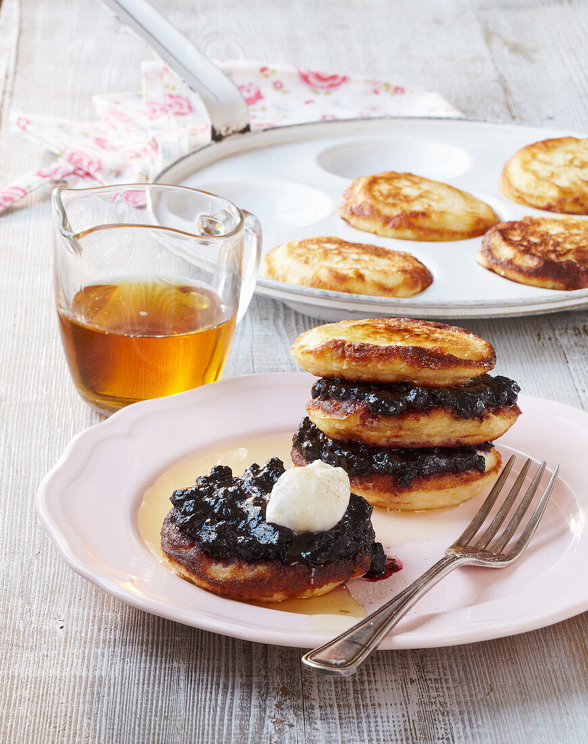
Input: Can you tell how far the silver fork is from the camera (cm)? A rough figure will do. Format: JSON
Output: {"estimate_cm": 52}
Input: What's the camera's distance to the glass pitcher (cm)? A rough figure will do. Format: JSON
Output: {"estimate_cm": 65}
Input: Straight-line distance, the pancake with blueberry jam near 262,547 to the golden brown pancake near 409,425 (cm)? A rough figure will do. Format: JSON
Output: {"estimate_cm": 9}
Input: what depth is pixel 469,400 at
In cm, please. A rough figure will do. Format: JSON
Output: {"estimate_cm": 56}
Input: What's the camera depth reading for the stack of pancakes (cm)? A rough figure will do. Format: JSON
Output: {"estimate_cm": 55}
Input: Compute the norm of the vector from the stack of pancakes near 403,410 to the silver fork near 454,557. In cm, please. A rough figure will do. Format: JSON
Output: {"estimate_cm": 7}
